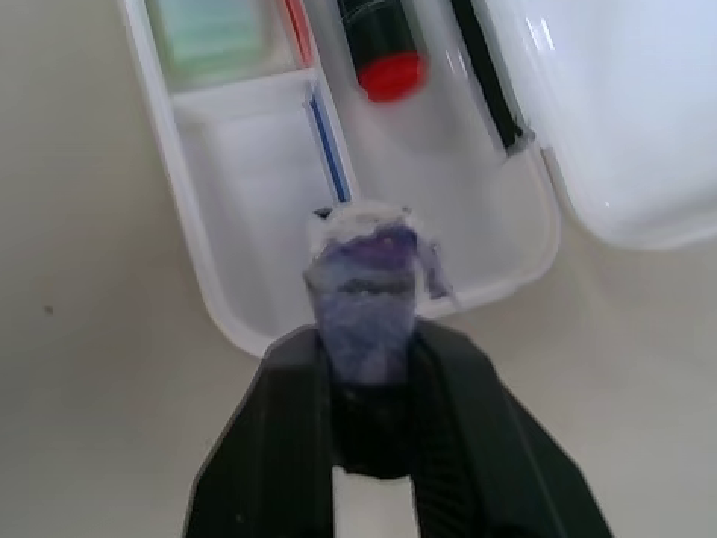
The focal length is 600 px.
Where along the depth axis is the point at <276, 144>, counting from the camera in inches? Use a full sentence.
In this image, the depth of the point at <276, 144> is roughly 6.3 inches.

Locate the small purplish-grey block and estimate the distance from the camera (inches).
<366, 279>, 3.3 inches

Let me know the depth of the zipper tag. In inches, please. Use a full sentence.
This photo doesn't show any zipper tag.

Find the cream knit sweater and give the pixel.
I can't see the cream knit sweater here.

